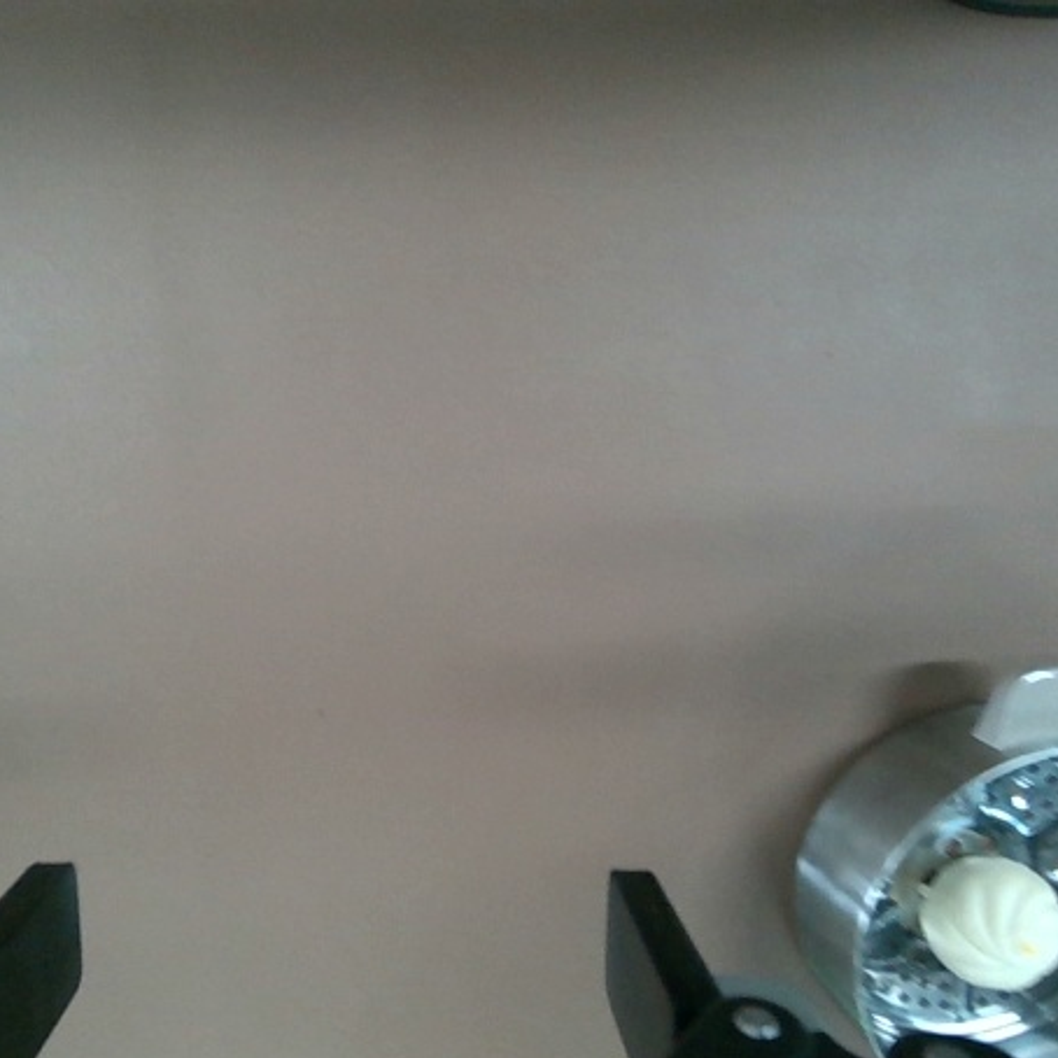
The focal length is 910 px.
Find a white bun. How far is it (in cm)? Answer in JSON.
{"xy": [991, 921], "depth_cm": 53.2}
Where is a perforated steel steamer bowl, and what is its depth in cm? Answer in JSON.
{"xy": [875, 886], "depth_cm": 48.5}
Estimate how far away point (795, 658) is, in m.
0.547
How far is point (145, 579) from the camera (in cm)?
51.8
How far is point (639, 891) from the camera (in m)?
0.136
